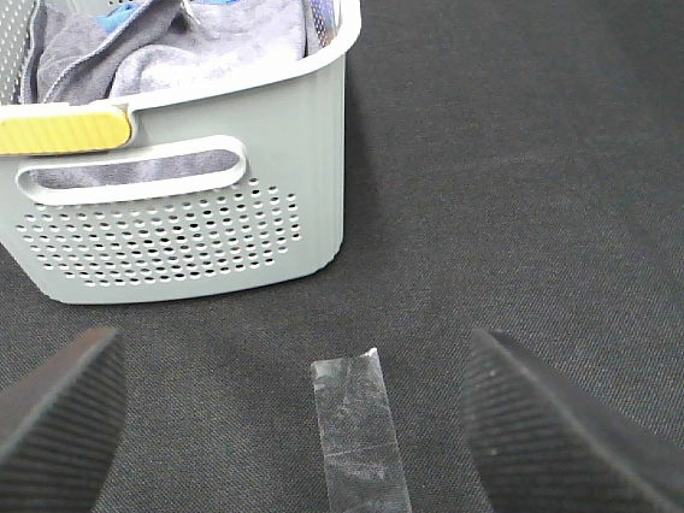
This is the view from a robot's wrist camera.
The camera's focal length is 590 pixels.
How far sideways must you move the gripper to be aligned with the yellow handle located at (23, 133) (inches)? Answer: Roughly 5 in to the left for the yellow handle located at (23, 133).
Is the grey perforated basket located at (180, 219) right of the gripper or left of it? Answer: Left for the grey perforated basket located at (180, 219).
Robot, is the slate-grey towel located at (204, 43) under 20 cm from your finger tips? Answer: Nope.
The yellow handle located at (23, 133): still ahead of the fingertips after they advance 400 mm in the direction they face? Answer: Nope.
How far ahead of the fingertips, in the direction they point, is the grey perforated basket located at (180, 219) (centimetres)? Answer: 23 cm ahead.
